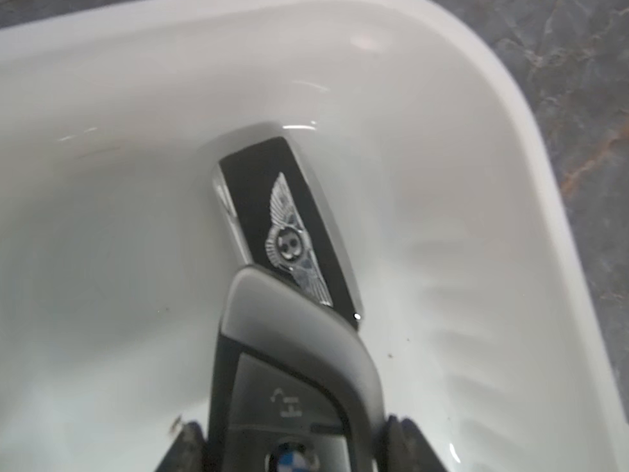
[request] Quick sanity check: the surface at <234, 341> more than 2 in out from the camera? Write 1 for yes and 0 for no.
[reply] 1
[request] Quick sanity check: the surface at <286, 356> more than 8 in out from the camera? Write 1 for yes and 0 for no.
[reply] 0
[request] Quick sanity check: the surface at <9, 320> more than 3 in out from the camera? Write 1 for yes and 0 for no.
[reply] 1
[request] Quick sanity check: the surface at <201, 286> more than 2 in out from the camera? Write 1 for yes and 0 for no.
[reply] 1
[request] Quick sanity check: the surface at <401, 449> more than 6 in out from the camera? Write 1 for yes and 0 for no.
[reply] 0
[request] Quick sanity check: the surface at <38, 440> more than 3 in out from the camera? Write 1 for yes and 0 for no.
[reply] 1
